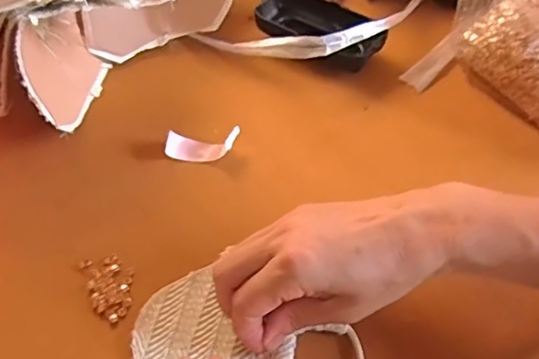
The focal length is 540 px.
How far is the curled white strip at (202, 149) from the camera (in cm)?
41.5
